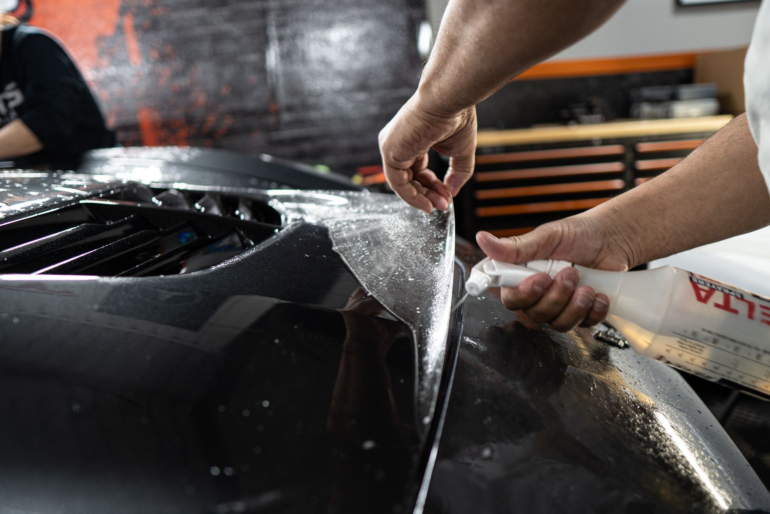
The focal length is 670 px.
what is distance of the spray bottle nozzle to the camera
It's roughly 0.668 m from the lens.

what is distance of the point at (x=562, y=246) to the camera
It's roughly 0.748 m from the lens.

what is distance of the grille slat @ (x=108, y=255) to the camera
It's roughly 0.718 m from the lens.

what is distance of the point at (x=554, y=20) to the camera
It's roughly 0.531 m from the lens.

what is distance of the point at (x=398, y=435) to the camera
It's roughly 0.478 m from the lens.

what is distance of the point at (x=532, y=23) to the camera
It's roughly 0.536 m from the lens.

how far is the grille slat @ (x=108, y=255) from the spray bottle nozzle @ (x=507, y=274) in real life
I'd say 0.424 m.

